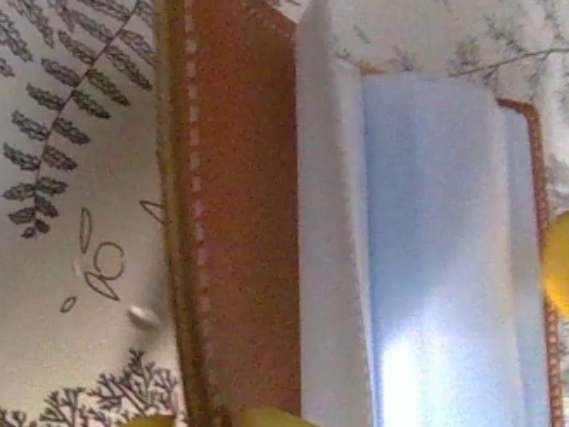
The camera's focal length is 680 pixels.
Which one is less deep in the scene, the card holder at <234, 215> or the spot at <473, 377>?
[1] the spot at <473, 377>
[2] the card holder at <234, 215>

2

Roughly how far is the spot at <230, 258> from the card holder at <234, 215> in the actual scene? Roughly is fine.

6 mm

From the camera's point of view, is the spot at <514, 420> more than 100 mm away?
[1] Yes
[2] No

1

What is the direct line distance between the spot at <453, 59> and the spot at <21, 172>?
[1] 70 mm
[2] 130 mm
[3] 243 mm
[4] 452 mm

2

Depth reading at the spot at <185, 191>?
[1] 84 mm
[2] 134 mm
[3] 33 mm
[4] 53 mm

1

How far is the spot at <21, 172> from where the picture was taken?
[1] 189 mm
[2] 372 mm
[3] 96 mm
[4] 49 mm

3

